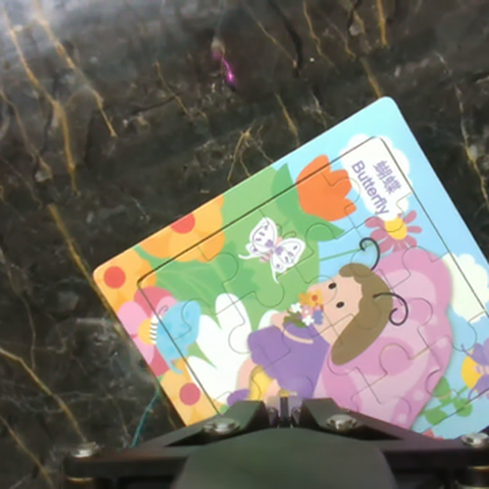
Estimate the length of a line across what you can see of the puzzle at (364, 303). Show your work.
Physical size ~ 14.6 cm
Edges: (181, 413), (472, 239)
Size in pixels = sqrt((472 - 181)**2 + (413 - 239)**2) = 339 px
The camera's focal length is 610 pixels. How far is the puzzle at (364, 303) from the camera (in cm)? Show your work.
Depth = focal length * physical size / size in pixels = 610 * 14.6 / 339 = 26.3 cm
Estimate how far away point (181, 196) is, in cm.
26.1
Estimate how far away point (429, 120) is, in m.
0.271
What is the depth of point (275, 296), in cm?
26.2
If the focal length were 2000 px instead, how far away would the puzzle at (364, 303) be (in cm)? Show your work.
Depth = focal length * physical size / size in pixels = 2000 * 14.6 / 339 = 86.1 cm
